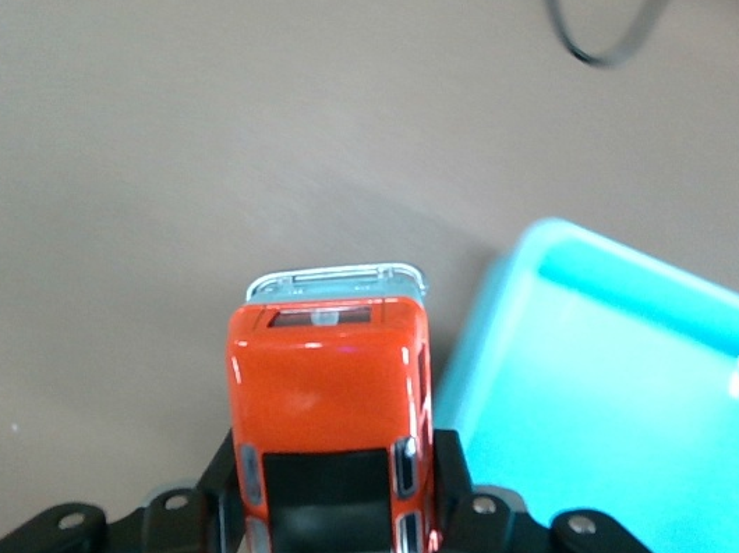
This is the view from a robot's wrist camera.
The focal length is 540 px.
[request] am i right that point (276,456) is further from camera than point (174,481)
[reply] Nope.
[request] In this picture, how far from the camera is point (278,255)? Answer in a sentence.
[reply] The distance from the camera to point (278,255) comes out to 31.0 cm.
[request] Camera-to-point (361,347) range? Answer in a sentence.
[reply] The z-distance from the camera to point (361,347) is 11.6 cm.
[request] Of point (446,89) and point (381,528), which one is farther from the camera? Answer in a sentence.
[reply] For point (381,528) versus point (446,89), the deeper object is point (446,89).
